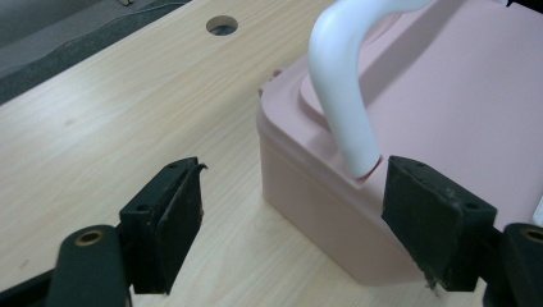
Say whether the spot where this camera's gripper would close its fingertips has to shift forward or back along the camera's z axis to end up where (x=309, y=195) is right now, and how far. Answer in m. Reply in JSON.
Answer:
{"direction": "forward", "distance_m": 0.083}

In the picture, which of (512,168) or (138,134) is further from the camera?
(138,134)

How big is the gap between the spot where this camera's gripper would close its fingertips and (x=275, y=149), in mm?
65

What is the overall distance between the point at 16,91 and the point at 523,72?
1.66 m

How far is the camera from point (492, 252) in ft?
0.21

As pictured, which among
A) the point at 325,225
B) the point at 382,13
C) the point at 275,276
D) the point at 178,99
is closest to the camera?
the point at 382,13

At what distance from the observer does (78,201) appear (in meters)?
0.29

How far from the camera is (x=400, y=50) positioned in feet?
0.59

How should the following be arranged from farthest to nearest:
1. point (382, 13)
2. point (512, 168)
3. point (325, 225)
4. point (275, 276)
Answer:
point (275, 276), point (325, 225), point (512, 168), point (382, 13)

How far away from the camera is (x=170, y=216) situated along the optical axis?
7.2 centimetres

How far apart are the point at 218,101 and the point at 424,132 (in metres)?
0.26

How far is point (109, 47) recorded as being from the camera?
40.2 cm

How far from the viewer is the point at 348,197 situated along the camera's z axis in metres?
0.15

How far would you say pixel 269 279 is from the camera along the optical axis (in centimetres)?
25.3

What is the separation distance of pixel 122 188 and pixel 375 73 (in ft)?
0.88

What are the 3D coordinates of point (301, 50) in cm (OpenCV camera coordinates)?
(4.4, -15.2, 40.7)

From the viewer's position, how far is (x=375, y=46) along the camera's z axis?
0.582ft

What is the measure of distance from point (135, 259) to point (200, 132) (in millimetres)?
273

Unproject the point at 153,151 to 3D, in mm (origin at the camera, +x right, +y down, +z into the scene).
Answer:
(-135, -3, 317)

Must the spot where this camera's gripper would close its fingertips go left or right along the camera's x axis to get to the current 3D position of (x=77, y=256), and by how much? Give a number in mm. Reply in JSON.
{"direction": "left", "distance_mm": 50}

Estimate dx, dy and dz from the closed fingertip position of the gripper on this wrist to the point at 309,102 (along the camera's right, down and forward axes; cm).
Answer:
(1.2, -3.6, 4.5)

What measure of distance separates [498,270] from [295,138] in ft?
0.36

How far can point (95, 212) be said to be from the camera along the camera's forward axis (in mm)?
280

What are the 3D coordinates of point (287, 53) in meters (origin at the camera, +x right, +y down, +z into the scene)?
(0.023, -0.146, 0.403)

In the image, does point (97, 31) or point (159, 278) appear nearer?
point (159, 278)

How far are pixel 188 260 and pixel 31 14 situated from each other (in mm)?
1893
